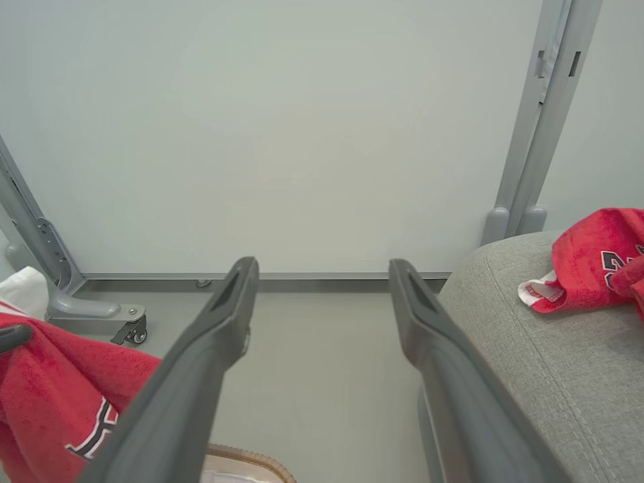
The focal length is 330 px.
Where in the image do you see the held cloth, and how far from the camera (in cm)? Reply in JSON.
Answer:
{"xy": [51, 382], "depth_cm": 17.8}

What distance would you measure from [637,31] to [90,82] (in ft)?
2.765

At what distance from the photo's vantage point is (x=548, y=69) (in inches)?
19.50

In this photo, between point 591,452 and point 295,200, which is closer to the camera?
point 591,452

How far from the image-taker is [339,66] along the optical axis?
0.505m

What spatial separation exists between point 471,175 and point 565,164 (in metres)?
0.155

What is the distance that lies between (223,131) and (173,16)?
0.590 ft

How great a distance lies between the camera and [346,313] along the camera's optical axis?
730 mm

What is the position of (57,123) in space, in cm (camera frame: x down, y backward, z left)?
(-21.5, -57.0, 48.2)

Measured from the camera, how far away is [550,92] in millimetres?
513

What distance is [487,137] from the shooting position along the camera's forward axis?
55.4 centimetres

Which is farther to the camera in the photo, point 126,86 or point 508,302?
point 126,86

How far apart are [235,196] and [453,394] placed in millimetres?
615

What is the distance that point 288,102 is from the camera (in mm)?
537

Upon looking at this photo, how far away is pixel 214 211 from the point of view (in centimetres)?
65.9

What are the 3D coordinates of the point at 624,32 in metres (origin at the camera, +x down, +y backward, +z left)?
(-0.299, -0.457, -0.433)

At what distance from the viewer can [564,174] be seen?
1.899ft

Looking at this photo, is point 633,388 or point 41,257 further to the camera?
point 41,257
